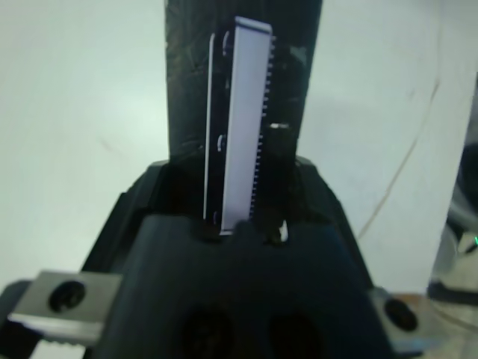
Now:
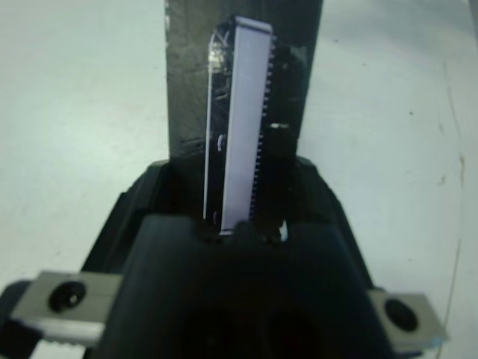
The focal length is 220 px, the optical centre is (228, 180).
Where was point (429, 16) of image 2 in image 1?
out of view
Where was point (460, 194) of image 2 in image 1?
[427, 111]
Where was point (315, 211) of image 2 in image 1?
on the gripper
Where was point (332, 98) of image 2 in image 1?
[328, 35]
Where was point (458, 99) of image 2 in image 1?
[447, 46]
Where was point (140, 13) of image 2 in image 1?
out of view
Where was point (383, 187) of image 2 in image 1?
[354, 95]
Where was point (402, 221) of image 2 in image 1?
[363, 119]
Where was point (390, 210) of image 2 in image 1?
[355, 110]
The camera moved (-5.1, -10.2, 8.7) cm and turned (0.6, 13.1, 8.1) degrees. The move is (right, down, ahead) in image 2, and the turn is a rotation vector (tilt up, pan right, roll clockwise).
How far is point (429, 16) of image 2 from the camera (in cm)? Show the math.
Match in image 1: out of view, so can't triangulate
Depth ≈ 21.9 cm
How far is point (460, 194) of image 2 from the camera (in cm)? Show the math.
Match in image 1: (427, 111)
Lens distortion: too large to triangulate
Depth ≈ 17.0 cm
